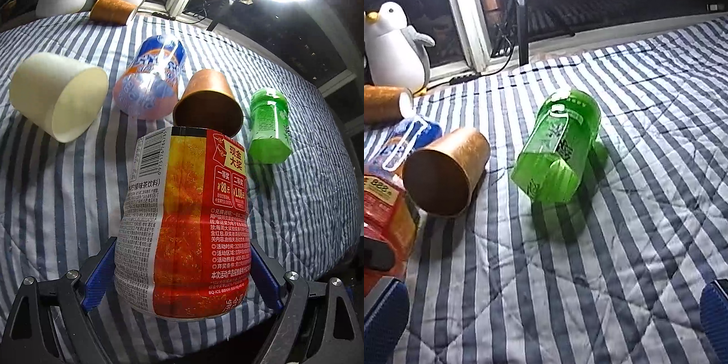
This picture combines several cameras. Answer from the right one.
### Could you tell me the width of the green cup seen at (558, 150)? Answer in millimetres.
57 millimetres

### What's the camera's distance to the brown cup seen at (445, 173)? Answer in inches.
13.1 inches

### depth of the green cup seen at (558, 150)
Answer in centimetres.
31.0 centimetres

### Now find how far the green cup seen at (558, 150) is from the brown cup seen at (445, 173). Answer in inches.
4.2 inches

